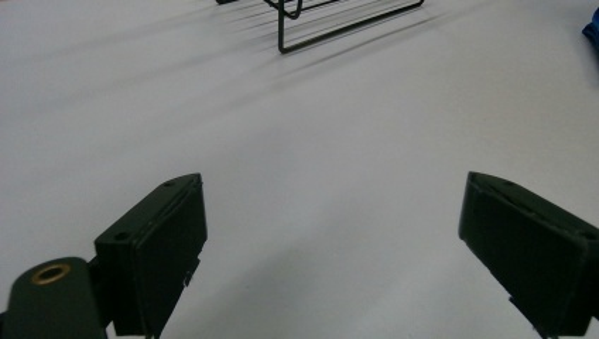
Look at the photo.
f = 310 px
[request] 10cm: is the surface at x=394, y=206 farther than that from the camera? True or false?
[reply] True.
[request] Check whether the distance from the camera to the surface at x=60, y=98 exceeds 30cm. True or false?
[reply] False.
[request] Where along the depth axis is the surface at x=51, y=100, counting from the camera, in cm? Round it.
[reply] It's roughly 20cm from the lens.
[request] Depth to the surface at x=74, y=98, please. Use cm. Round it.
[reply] The camera is 20cm from the surface at x=74, y=98.
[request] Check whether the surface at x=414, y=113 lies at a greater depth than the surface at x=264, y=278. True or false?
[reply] True.
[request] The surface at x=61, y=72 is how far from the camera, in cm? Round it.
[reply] Depth: 22cm.
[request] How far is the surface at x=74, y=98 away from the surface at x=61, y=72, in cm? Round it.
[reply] 3cm or so.
